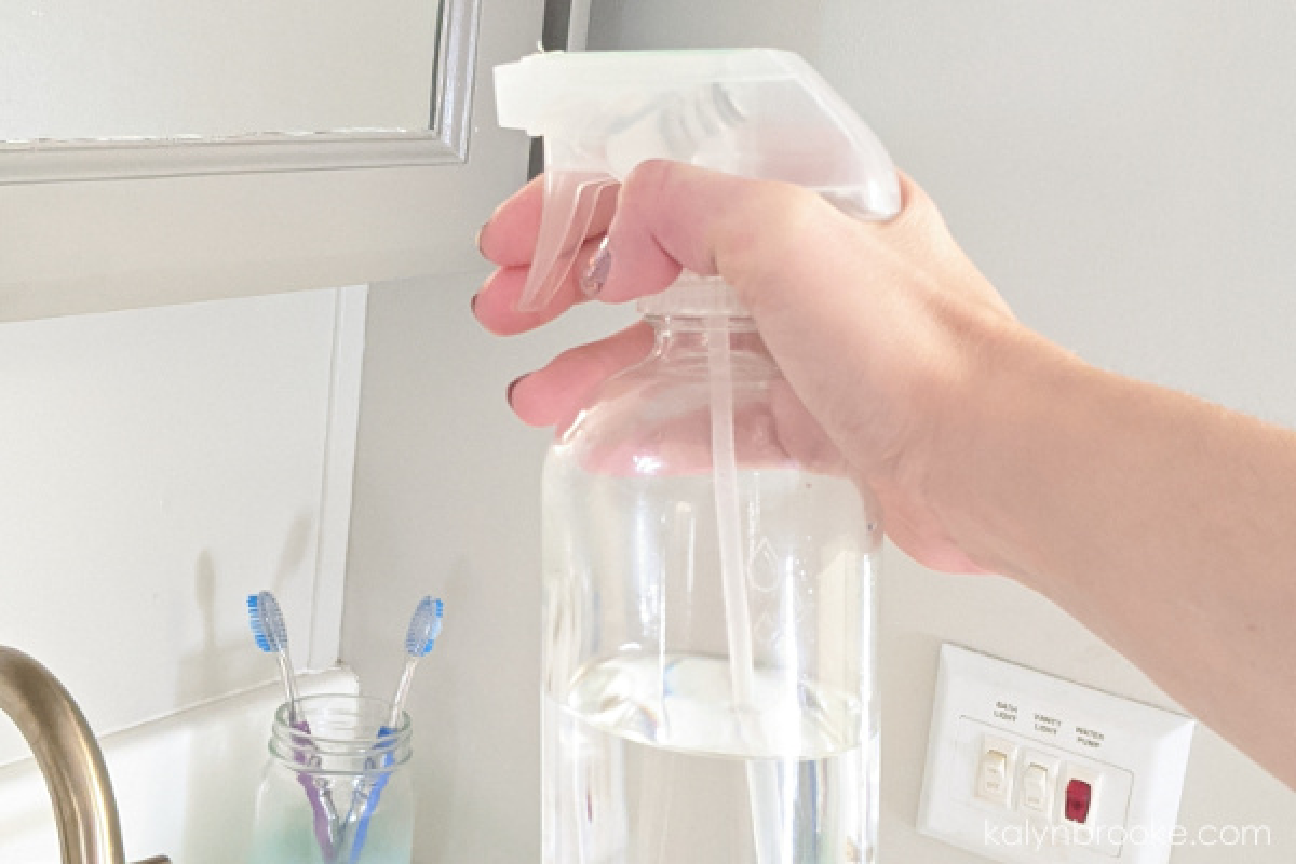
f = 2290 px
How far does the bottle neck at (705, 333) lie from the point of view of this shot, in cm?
57 cm
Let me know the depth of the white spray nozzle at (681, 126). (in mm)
527 mm
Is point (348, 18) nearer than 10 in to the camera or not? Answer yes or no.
no
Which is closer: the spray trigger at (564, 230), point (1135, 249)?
the spray trigger at (564, 230)
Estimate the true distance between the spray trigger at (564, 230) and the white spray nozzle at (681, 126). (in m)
0.05 m
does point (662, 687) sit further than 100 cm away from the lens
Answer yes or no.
no
